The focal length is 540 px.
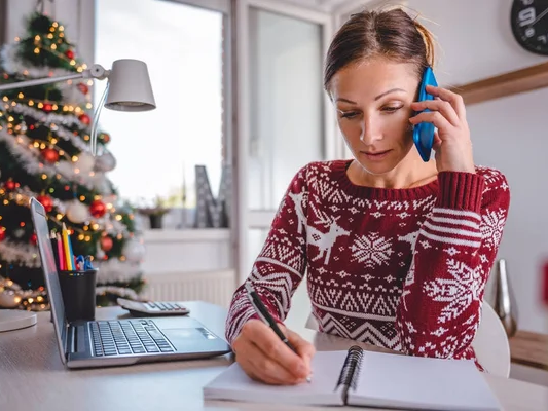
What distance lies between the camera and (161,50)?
10.2 feet

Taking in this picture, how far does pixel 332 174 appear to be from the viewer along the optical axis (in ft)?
4.00

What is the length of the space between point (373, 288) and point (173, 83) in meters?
2.40

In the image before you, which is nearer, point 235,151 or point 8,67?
point 8,67

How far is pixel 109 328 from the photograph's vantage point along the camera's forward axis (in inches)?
38.3

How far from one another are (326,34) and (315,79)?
12.0 inches

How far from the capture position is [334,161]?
1.27m

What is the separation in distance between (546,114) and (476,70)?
429mm

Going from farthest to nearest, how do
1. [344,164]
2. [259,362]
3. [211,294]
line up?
[211,294]
[344,164]
[259,362]

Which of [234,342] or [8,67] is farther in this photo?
[8,67]

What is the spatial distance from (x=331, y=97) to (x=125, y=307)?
0.66m

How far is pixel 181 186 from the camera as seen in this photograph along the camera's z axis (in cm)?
313

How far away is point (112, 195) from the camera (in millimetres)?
2304

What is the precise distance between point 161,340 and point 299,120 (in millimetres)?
2810

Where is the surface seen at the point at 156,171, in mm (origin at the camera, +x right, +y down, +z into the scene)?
(-665, -196, 3046)

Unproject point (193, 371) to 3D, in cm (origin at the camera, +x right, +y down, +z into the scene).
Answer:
(-11, 22, 71)

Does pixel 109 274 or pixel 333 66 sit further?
pixel 109 274

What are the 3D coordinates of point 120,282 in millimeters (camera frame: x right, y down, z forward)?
(-654, 327, 2292)

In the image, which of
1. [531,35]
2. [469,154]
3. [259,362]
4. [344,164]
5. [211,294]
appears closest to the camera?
[259,362]

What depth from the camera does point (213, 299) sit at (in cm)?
307

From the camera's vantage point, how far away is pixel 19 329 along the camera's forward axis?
3.40ft

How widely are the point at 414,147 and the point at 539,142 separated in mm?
1175

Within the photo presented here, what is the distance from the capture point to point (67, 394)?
61 cm
